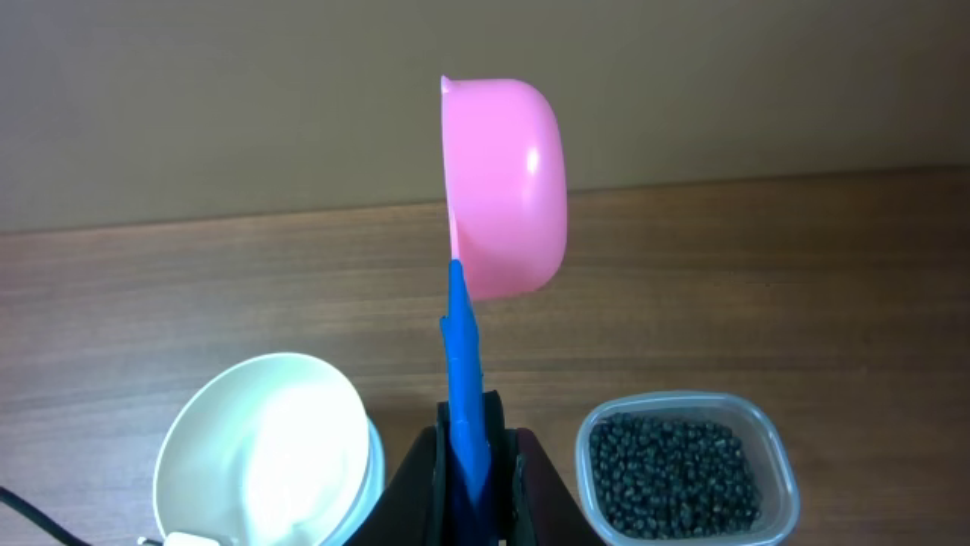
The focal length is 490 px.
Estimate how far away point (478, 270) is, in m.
0.122
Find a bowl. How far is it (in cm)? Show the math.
Pixel: (722, 408)
Edges: (576, 468), (790, 468)
Span in pixels = 790 - 576 = 214 px
Physical span ~ 16.3 cm
Depth = focal length * physical span / span in pixels = 490 * 16.3 / 214 = 37.3 cm
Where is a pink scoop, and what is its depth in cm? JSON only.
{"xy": [520, 228], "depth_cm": 11.8}
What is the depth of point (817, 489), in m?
0.432
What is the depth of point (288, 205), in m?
0.639
